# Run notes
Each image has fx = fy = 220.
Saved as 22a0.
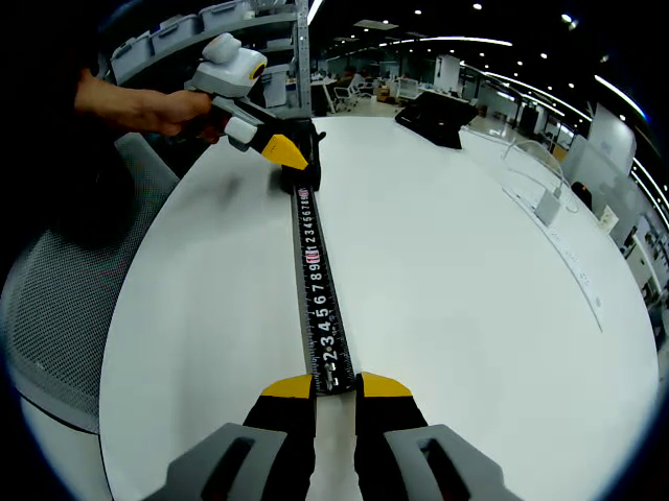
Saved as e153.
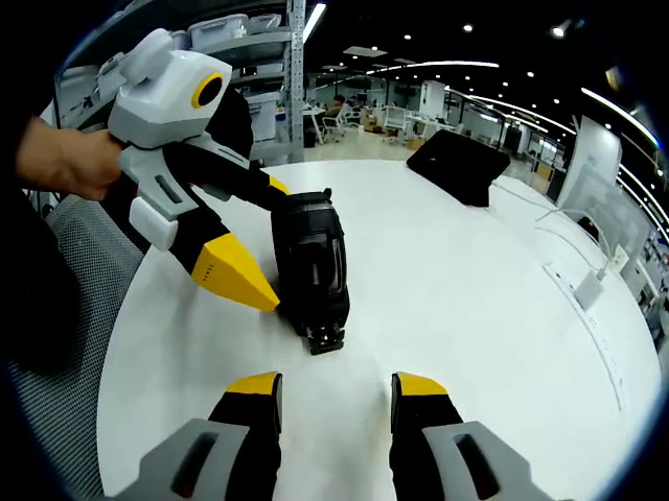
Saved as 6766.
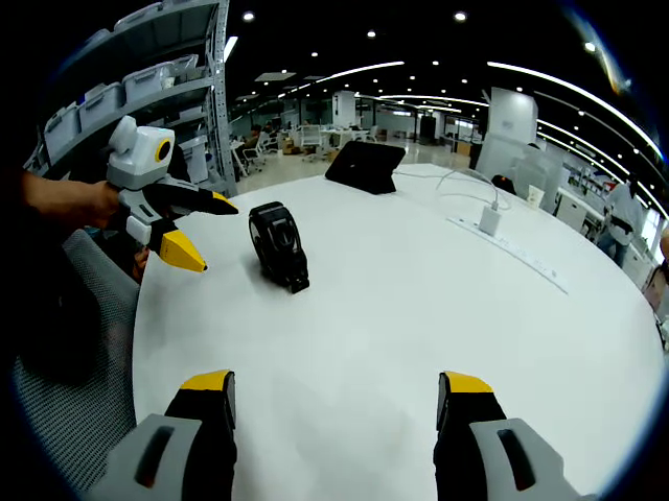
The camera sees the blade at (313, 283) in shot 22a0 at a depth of 15.5 centimetres.
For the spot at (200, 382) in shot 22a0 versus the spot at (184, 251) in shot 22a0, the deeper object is the spot at (184, 251) in shot 22a0.
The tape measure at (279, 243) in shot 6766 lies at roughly 23.7 centimetres from the camera.
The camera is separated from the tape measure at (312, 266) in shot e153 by 13.0 centimetres.
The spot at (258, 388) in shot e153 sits 8.1 centimetres from the camera.
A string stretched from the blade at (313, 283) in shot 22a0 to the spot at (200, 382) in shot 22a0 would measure 11.2 centimetres.
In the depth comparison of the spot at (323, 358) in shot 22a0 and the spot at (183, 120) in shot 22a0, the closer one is the spot at (323, 358) in shot 22a0.
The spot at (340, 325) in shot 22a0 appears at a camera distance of 13.3 centimetres.
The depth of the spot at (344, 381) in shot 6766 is 16.6 centimetres.
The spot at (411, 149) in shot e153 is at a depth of 360.2 centimetres.
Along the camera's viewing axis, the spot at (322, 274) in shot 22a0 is 16.1 centimetres out.
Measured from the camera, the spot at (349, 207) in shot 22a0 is 23.8 centimetres away.
